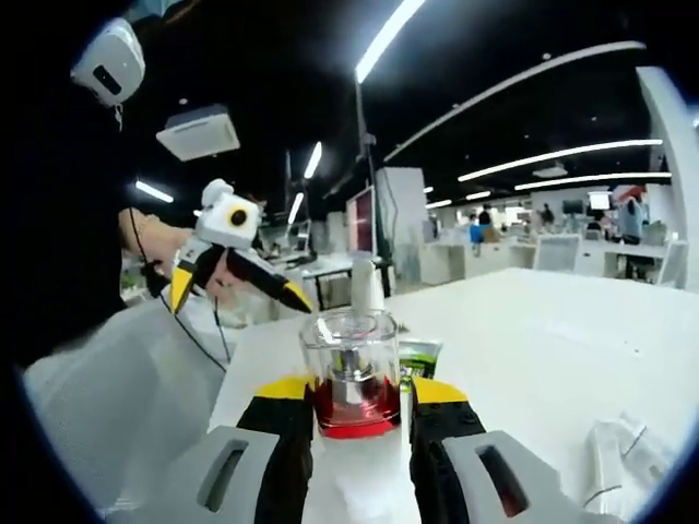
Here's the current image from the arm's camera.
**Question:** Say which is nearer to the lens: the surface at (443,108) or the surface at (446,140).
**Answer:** surface at (443,108)

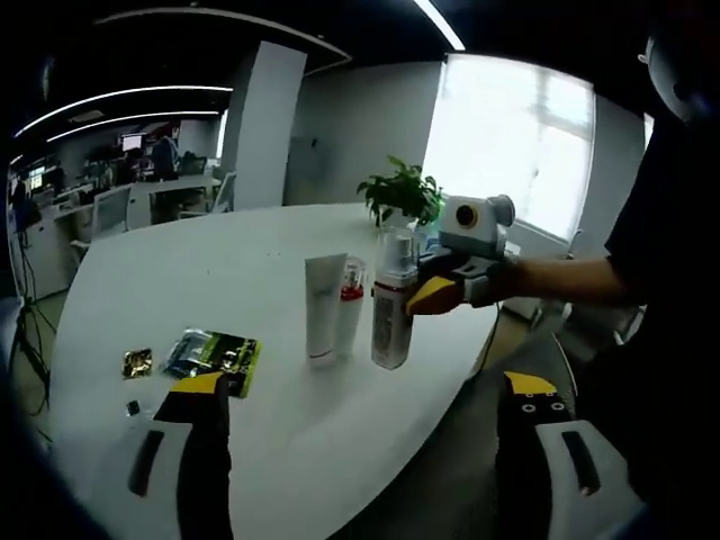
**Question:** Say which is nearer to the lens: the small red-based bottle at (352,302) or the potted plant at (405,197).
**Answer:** small red-based bottle

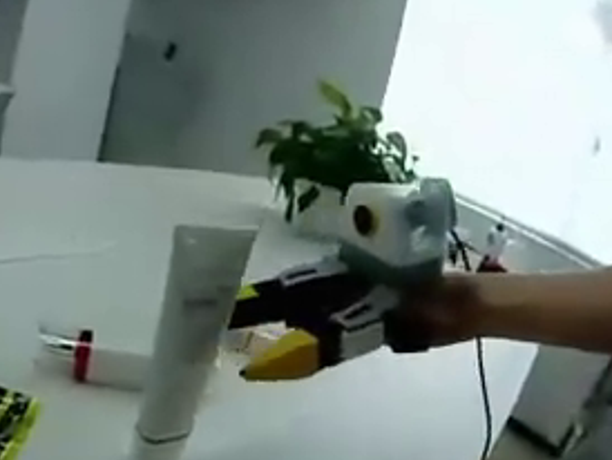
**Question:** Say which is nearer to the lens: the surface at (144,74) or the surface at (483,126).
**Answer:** surface at (483,126)

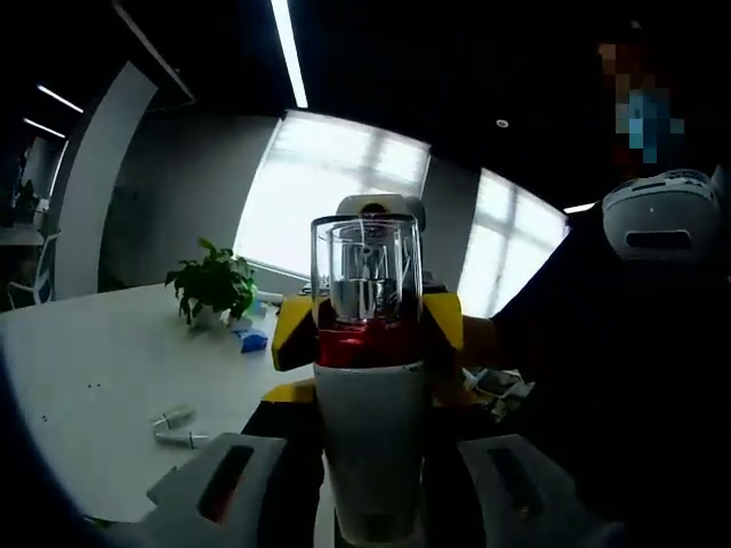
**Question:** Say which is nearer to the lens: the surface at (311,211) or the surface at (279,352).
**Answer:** surface at (279,352)

